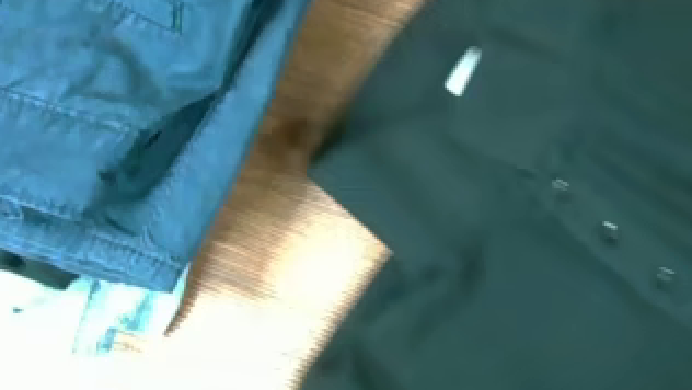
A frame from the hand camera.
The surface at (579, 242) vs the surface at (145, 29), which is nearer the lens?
The surface at (145, 29), by the look of it.
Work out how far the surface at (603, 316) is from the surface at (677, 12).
Somewhere around 0.173 metres.
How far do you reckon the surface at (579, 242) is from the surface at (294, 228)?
Around 0.147 metres.
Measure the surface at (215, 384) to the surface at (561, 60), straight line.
Roughly 0.241 metres in a straight line.
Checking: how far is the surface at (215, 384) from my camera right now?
It's about 0.367 metres away.
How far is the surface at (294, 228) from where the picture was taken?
The surface at (294, 228) sits about 0.372 metres away.
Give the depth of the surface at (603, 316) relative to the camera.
0.358 metres or so.
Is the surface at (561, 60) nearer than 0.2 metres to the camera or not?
No.
